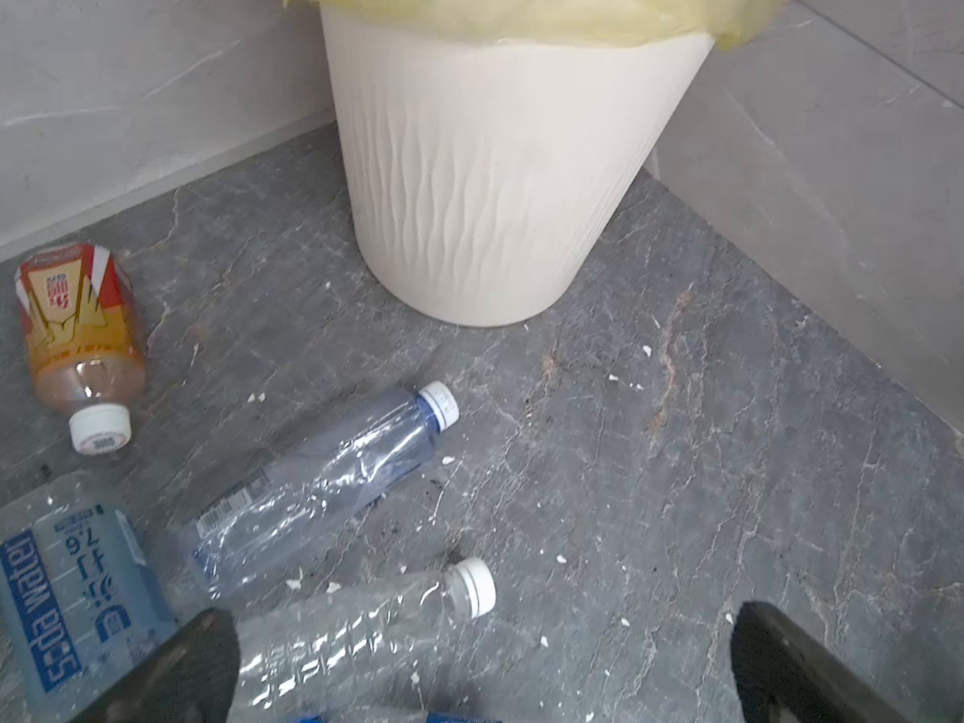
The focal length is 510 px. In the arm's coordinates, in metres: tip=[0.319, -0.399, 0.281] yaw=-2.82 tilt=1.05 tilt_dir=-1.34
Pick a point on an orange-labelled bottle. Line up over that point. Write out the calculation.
Orange-labelled bottle: pixel (81, 329)
Spot straight below the gripper: (419, 690)
Error right in the picture ≈ -0.227 m
Error up in the picture ≈ 0.182 m
Picture right, in the arm's axes = (cos(yaw), sin(yaw)) = (cos(-2.82), sin(-2.82)) = (-0.949, -0.316)
Picture up, in the arm's axes = (-sin(yaw), cos(yaw)) = (0.316, -0.949)
Move = error right × picture right + error up × picture up = -0.227 × (-0.949, -0.316) + 0.182 × (0.316, -0.949) = (0.273, -0.101) m
Target = tip + move = (0.319, -0.399) + (0.273, -0.101) = (0.592, -0.500) m
Distance to move = √(0.273² + (-0.101)²) = 0.291 m
Already lined up (within 0.02 m)? 0.291 ≥ 0.02, so no
